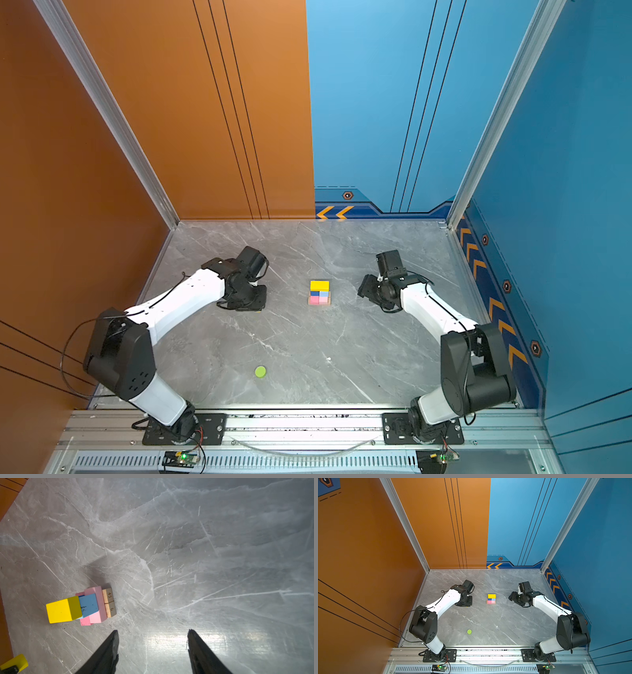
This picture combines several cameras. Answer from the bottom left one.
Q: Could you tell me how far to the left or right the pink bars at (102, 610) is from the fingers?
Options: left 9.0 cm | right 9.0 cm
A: left 9.0 cm
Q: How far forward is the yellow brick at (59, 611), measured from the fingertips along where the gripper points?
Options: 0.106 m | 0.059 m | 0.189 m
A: 0.059 m
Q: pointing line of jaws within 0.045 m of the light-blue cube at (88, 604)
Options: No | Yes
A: No
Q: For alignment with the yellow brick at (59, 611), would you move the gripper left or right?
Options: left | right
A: left
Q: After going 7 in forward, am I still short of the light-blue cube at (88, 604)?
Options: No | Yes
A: No
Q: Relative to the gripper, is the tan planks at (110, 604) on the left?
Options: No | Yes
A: Yes
